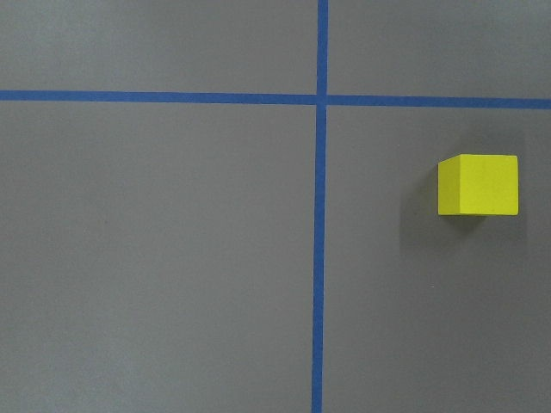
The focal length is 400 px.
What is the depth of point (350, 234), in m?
0.384
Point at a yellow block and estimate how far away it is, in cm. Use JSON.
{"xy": [477, 184], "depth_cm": 33.4}
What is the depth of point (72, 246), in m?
0.383
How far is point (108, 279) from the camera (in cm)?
38.2
